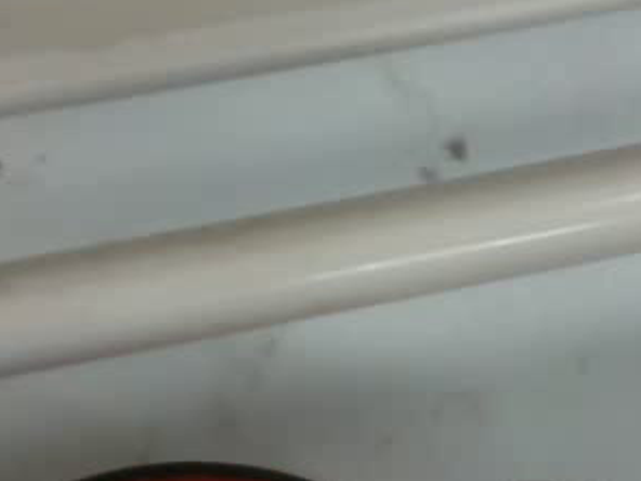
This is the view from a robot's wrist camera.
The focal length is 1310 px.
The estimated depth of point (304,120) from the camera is 375 mm.
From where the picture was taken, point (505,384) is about 347 mm away.
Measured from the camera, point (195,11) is 212 mm away.
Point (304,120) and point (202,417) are 91 mm apart.
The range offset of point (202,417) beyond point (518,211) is 103 mm.
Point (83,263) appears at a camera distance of 233 mm.
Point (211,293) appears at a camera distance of 232 mm.
